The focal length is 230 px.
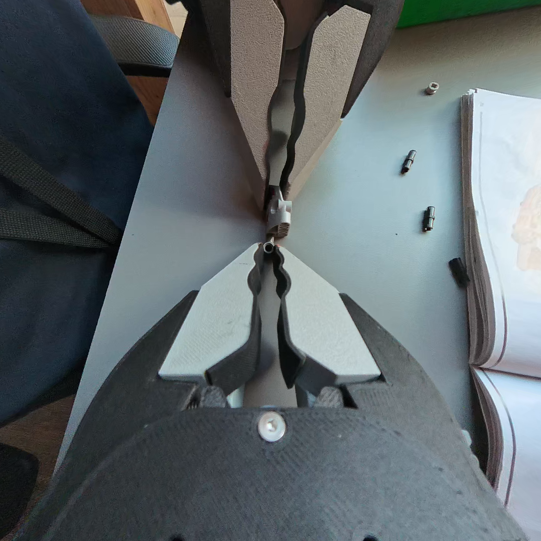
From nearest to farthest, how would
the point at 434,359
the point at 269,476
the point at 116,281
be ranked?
1. the point at 269,476
2. the point at 434,359
3. the point at 116,281

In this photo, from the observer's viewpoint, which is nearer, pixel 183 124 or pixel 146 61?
pixel 183 124

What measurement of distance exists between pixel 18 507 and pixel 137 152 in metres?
0.34

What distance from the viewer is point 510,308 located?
122mm

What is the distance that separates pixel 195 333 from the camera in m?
0.08

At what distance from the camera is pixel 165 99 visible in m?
0.19

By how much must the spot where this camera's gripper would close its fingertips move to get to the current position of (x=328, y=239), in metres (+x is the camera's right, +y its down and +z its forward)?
(0.040, -0.007, 0.002)

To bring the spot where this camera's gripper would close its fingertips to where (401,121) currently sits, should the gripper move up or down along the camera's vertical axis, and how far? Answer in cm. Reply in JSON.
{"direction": "up", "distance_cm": 10.0}

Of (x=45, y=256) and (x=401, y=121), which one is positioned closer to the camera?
(x=45, y=256)

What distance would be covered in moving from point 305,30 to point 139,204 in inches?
5.91

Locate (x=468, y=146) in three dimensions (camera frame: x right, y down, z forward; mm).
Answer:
(139, -87, 159)

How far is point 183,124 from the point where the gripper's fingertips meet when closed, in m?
0.13

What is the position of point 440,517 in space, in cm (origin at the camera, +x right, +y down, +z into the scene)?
(2.9, 4.2, 3.8)

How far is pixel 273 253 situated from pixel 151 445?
0.11 m

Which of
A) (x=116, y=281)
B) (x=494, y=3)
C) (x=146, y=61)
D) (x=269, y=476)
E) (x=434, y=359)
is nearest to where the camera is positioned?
(x=269, y=476)

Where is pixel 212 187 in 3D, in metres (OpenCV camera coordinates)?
(-0.044, -0.062, 0.169)

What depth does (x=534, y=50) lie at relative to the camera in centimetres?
18.2

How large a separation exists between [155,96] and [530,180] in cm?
105.2

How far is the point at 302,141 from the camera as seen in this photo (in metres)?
0.13

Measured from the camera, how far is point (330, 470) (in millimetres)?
44

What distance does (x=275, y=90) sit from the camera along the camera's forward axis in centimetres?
11.8

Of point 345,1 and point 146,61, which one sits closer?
point 345,1

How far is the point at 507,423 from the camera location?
11.0cm

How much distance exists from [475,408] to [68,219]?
0.892ft

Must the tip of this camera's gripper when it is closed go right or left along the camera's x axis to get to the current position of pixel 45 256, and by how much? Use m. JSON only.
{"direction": "left", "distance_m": 0.144}

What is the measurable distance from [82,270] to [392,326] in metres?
0.21

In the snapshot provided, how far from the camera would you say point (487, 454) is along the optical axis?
0.397 feet
